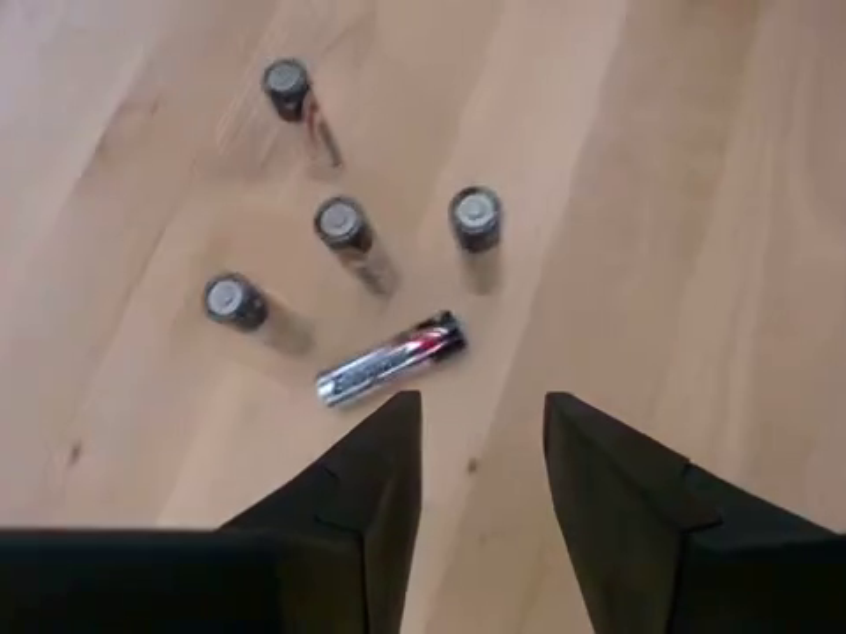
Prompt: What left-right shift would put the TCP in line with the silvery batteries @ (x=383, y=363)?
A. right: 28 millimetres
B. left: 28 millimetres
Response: B. left: 28 millimetres

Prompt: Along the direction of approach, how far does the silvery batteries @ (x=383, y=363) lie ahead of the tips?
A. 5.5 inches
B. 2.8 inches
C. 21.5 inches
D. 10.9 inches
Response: B. 2.8 inches

